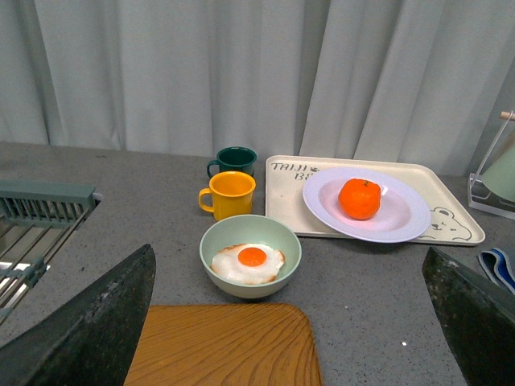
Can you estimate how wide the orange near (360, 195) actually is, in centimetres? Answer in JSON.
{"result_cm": 7}
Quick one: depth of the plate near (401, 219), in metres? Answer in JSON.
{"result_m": 0.58}
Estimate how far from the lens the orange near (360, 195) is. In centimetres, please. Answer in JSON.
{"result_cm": 55}
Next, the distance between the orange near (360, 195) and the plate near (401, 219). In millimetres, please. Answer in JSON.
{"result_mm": 103}
